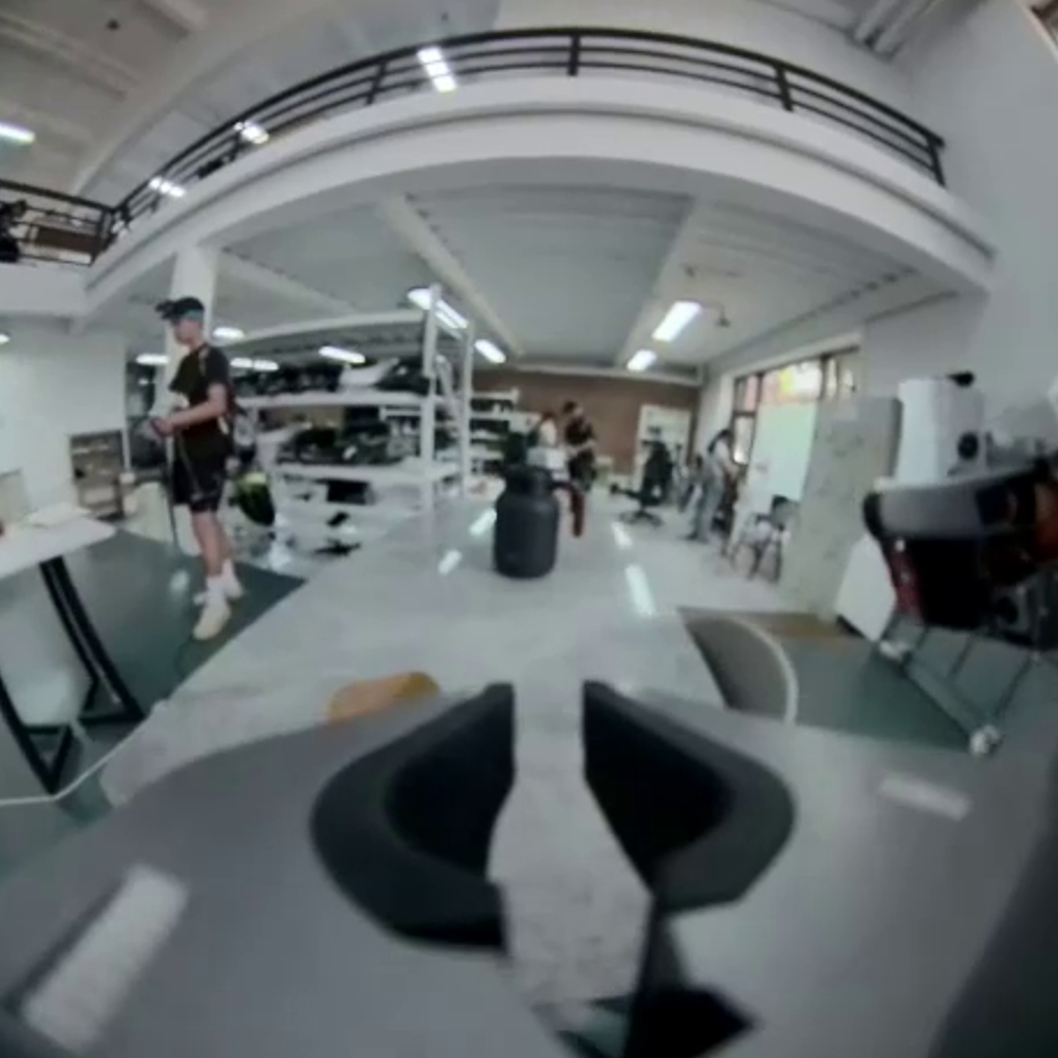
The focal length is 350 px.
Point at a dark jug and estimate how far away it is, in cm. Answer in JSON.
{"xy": [525, 527], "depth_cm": 64.2}
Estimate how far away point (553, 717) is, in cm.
34.5
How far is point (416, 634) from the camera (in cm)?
46.8
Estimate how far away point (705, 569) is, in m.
3.401
